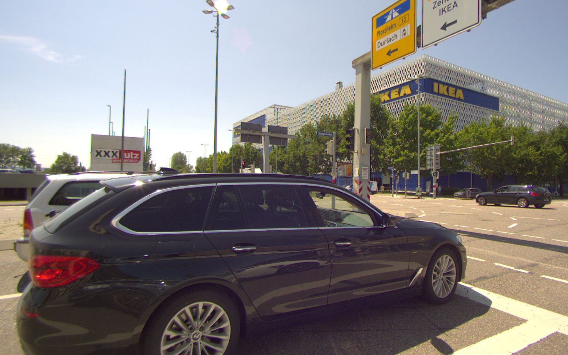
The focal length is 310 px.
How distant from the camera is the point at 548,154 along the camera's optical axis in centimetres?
5463

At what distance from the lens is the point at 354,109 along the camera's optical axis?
11529 millimetres

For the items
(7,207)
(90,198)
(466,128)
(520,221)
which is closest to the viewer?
(90,198)

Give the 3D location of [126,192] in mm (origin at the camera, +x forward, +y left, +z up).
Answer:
(2234, 1137, -101)

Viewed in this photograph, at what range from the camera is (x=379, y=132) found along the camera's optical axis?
64.0 m

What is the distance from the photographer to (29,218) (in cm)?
410

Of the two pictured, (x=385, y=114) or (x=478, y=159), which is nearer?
(x=478, y=159)

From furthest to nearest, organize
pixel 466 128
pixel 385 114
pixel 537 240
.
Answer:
pixel 385 114
pixel 466 128
pixel 537 240

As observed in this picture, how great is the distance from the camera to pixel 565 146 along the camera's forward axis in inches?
2585

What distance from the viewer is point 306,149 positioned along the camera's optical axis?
79.5m

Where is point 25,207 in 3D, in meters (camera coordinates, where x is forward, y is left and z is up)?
(4.12, 3.43, -0.38)

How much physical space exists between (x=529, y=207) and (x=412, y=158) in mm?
33707

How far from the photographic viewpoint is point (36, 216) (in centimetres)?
412

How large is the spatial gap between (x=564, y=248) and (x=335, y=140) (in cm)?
7259

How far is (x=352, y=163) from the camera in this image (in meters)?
11.5

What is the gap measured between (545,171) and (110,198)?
82460mm

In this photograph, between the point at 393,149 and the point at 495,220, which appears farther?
the point at 393,149

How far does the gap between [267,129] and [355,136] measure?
720 inches

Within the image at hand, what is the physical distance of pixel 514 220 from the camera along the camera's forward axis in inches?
442

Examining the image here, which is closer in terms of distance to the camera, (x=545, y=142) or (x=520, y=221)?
(x=520, y=221)

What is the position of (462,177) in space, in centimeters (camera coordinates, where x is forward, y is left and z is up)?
(7459, -4346, 10)

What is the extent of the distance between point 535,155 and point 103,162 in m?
63.8

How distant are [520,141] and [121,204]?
226 ft
